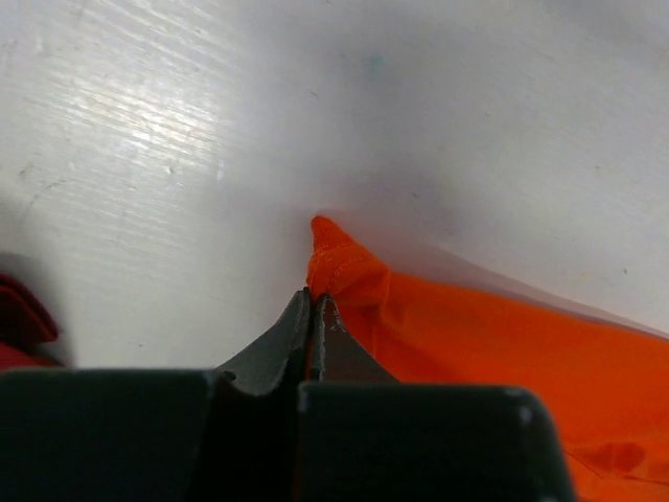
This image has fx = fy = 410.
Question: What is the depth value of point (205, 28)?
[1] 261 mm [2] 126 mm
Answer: [2]

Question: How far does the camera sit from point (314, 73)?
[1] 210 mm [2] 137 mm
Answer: [2]

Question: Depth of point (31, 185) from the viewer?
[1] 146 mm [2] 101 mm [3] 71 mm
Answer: [1]

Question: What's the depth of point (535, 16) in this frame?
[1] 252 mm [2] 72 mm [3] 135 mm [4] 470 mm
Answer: [3]

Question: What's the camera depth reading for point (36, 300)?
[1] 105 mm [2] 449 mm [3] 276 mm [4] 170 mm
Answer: [4]

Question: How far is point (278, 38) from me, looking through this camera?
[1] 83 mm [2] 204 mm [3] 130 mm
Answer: [3]

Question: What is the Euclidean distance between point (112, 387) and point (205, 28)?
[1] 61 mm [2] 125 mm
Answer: [2]

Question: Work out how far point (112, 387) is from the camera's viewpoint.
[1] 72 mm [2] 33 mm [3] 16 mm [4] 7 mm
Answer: [2]

